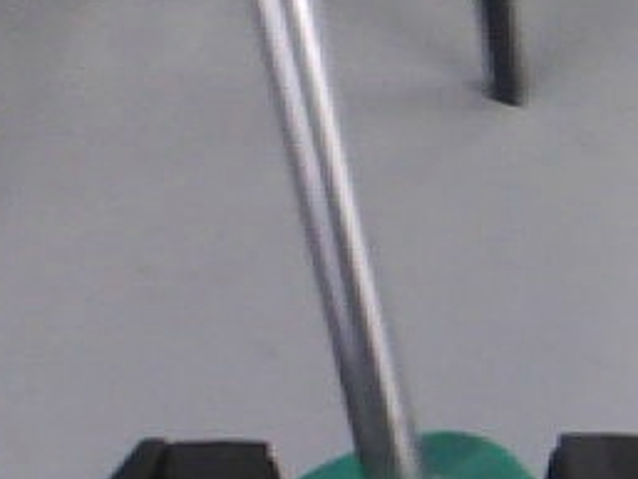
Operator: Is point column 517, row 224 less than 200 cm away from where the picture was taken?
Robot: yes
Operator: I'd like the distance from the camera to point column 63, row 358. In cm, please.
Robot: 126.8 cm
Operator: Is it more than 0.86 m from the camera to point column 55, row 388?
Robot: yes
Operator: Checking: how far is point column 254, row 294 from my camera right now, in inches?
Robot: 52.0 in
